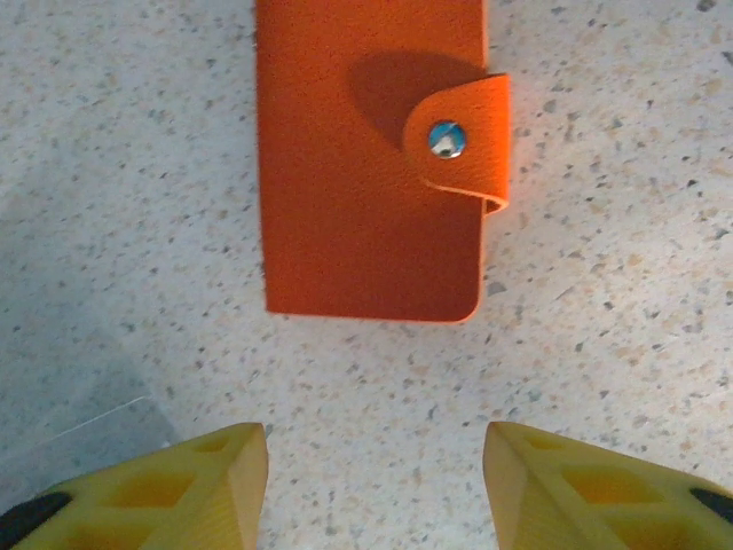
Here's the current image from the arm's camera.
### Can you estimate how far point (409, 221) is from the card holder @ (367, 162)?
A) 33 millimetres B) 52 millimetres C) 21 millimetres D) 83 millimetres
C) 21 millimetres

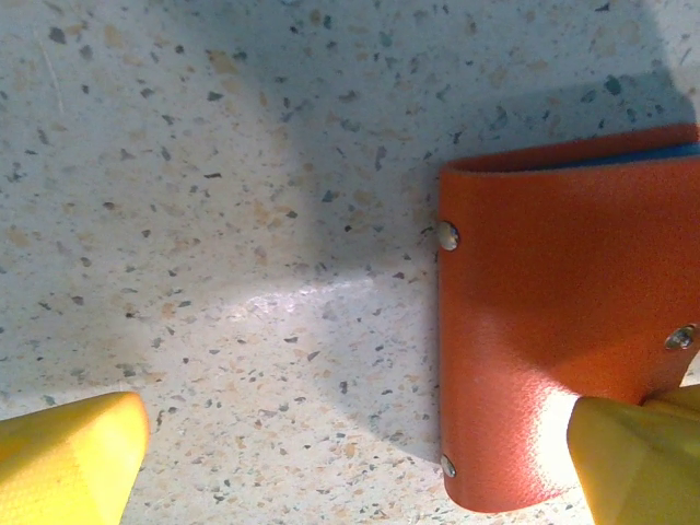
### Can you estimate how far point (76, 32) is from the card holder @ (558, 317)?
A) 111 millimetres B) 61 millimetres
A) 111 millimetres

